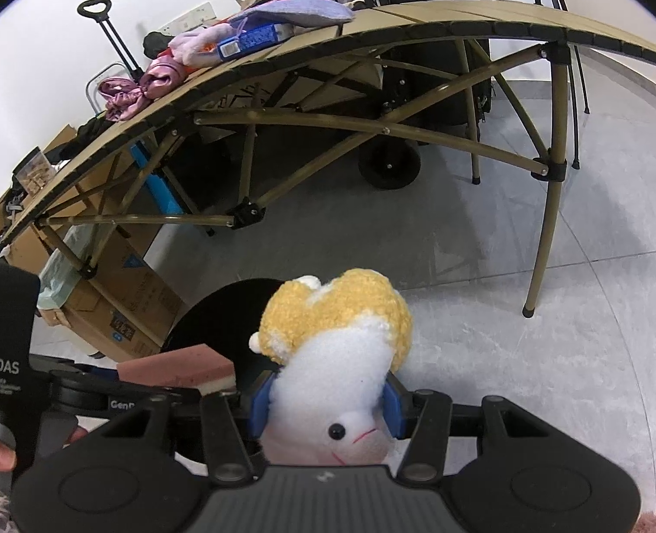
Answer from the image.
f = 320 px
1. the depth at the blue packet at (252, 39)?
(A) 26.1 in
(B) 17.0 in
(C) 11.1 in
(C) 11.1 in
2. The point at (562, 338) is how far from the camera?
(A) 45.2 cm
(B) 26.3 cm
(A) 45.2 cm
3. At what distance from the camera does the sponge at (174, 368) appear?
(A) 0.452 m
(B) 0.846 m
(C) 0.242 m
(C) 0.242 m
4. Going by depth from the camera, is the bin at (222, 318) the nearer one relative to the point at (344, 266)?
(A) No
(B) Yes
(B) Yes
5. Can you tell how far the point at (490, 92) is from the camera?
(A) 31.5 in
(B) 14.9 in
(A) 31.5 in
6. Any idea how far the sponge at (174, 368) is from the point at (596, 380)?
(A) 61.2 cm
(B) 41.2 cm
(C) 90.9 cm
(A) 61.2 cm
